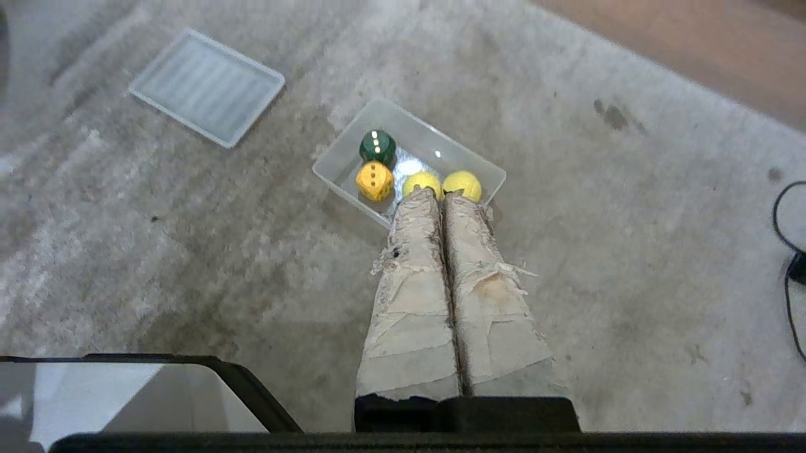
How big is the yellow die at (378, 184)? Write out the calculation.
Physical size ~ 6.2 cm
Edges: (361, 167), (388, 194)
Size in pixels = sqrt((388 - 361)**2 + (194 - 167)**2) = 38 px
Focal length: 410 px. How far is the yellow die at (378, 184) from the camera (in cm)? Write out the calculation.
Distance from the camera = focal length * physical size / size in pixels = 410 * 6.2 / 38 = 66.9 cm
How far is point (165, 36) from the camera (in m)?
0.855
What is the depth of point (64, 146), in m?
0.782
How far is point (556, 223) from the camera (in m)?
0.685
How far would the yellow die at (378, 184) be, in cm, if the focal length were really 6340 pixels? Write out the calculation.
Distance from the camera = focal length * physical size / size in pixels = 6340 * 6.2 / 38 = 1034.4 cm
